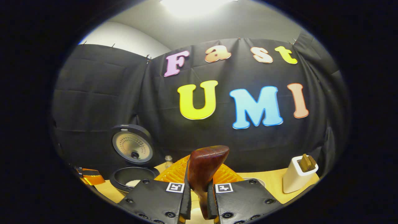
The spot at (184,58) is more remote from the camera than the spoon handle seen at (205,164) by 768 millimeters.
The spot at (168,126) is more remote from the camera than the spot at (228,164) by 190 millimeters.
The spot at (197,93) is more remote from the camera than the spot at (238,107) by 104 millimeters.
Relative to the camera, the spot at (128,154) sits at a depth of 358 millimeters.
